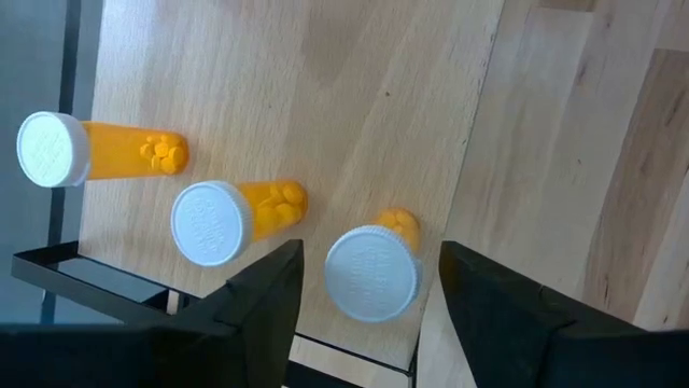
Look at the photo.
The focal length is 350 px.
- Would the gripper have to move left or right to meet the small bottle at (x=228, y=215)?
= left
